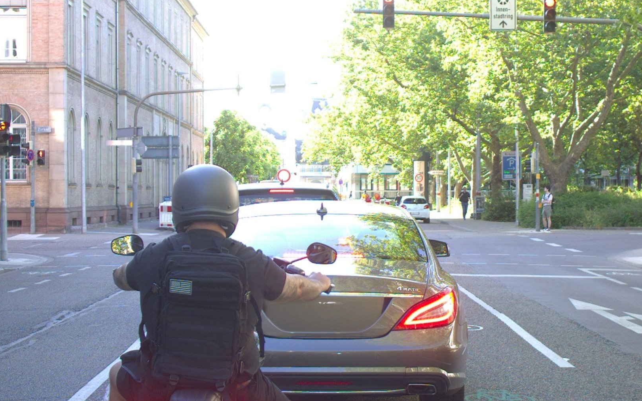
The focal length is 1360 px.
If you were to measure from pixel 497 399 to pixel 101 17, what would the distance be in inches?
1811

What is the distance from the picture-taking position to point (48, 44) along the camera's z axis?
159 ft

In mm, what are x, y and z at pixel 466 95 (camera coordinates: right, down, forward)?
(7483, -5343, 69711)

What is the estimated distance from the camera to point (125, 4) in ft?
196

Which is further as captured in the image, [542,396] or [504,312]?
[504,312]

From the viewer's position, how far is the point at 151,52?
6662cm

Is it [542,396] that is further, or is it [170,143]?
[170,143]

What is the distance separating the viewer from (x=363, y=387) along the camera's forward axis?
25.9 feet

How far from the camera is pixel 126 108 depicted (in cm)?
6030

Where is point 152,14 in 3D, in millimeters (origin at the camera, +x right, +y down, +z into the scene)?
(-8158, -8950, 65734)

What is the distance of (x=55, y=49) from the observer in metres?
48.4

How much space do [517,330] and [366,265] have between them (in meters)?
7.08

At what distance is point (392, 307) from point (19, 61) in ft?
139

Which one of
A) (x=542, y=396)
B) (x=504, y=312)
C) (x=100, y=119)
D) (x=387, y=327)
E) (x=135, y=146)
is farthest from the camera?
(x=135, y=146)

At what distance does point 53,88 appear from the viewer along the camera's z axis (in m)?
48.4

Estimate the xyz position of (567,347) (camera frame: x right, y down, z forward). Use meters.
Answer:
(2.43, 1.44, 13.33)

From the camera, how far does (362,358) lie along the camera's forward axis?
784 centimetres

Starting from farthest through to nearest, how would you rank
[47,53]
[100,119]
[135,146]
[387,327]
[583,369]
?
1. [135,146]
2. [100,119]
3. [47,53]
4. [583,369]
5. [387,327]

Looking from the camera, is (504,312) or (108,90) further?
(108,90)

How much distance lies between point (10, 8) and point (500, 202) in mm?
31415

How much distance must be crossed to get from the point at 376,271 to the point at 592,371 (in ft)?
13.5

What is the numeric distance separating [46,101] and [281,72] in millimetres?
9065

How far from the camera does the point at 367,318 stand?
798 centimetres
